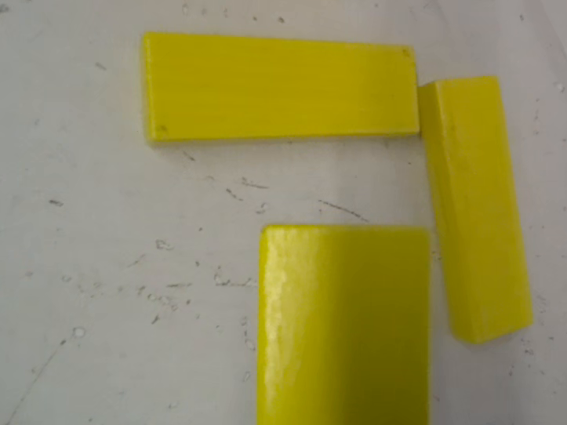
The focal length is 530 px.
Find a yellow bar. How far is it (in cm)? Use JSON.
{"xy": [467, 152], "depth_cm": 19.5}
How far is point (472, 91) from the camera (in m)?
0.199
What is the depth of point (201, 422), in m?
0.163
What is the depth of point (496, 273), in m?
0.198
